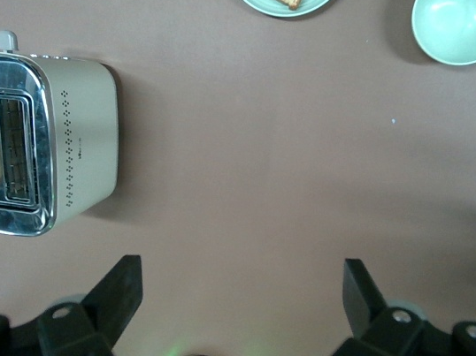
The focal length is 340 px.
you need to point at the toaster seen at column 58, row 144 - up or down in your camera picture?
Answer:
up
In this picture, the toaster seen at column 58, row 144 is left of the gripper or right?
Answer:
left
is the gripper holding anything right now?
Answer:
No, it's empty
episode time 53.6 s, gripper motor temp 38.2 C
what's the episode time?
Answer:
The episode time is 53.6 s.
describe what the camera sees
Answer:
A pale toaster with a shiny metal top sits on a plain beige-grey surface at the left, with two mint-green dishes along the top edge and two black gripper fingers at the bottom.
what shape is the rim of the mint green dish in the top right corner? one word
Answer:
Round
